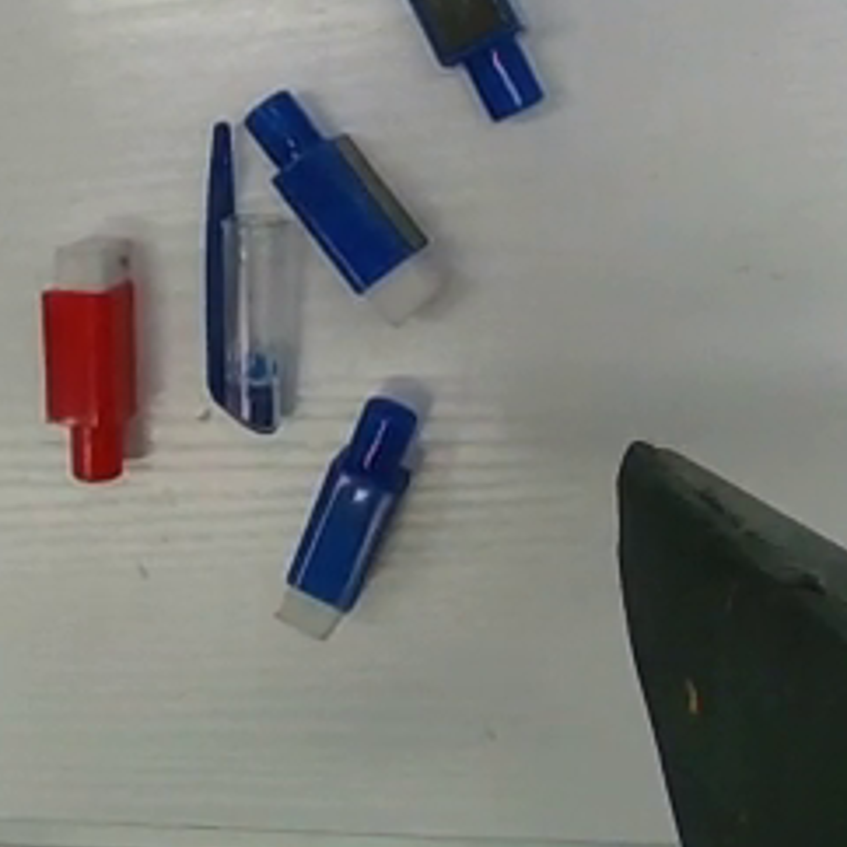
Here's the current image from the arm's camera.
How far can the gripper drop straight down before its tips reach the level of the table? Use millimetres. 81
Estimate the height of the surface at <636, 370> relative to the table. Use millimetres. 0
